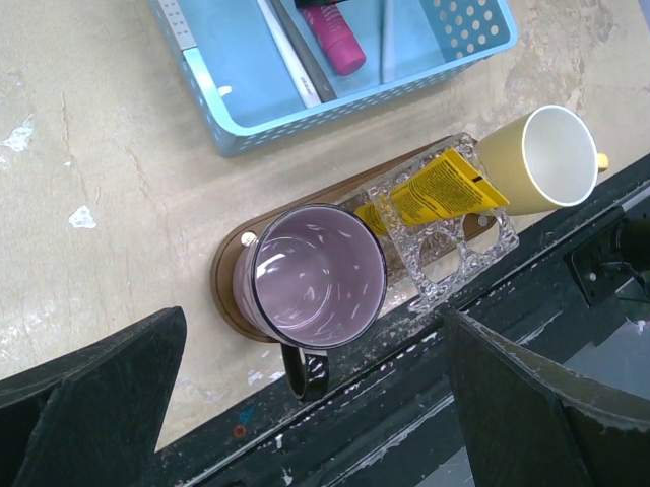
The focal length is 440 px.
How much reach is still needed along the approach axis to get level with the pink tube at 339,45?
30.6 cm

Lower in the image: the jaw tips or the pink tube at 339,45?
the jaw tips

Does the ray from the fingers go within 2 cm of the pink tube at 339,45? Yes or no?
no

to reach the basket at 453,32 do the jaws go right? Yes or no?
yes

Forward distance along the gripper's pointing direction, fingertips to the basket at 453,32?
37.7 cm

